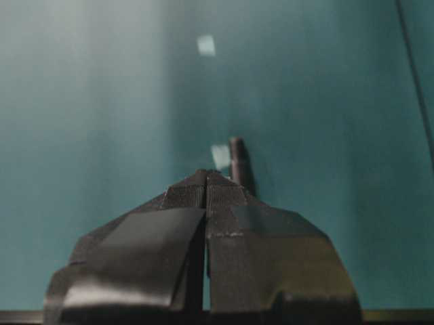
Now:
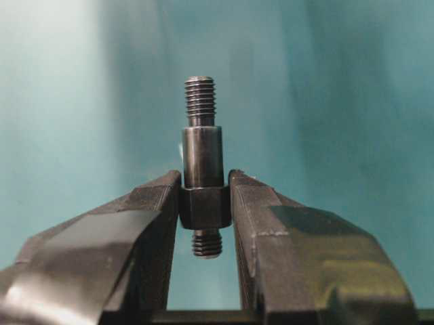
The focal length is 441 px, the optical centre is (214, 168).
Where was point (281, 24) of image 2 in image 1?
[265, 70]
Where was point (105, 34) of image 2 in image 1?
[153, 74]
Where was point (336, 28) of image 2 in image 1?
[300, 74]
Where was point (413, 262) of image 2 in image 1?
[345, 221]
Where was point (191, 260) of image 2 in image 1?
hidden
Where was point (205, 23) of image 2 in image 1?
[217, 68]
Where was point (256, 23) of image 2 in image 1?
[249, 69]
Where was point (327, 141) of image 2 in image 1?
[293, 144]
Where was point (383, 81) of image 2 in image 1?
[329, 107]
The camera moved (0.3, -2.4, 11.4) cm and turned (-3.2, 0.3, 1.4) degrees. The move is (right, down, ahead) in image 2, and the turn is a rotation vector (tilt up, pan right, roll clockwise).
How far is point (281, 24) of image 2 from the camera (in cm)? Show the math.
Match in image 1: (265, 70)
Lens distortion: small
Corrected for the turn = (265, 70) rotated by (3.2, -0.3, -1.4) degrees = (261, 43)
Shift in x = 261 - 281 = -20 px
Pixels from centre = 261 - 214 = 47 px
Depth = (focal length · move right - pixels from centre · move ahead) / shift = (441 · 0.3 - 47 · 11.4) / (-20) = (132.3 - 535.8) / (-20) = -403.5 / (-20) = 20.2 cm
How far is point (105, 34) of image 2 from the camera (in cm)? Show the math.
Match in image 1: (153, 74)
Lens distortion: small
Corrected for the turn = (153, 74) rotated by (3.2, -0.3, -1.4) degrees = (147, 49)
Shift in x = 147 - 105 = 42 px
Pixels from centre = 147 - 214 = -67 px
Depth = (focal length · move right - pixels from centre · move ahead) / shift = (441 · 0.3 - (-67) · 11.4) / 42 = (132.3 - (-763.8)) / 42 = 896.1 / 42 = 21.3 cm
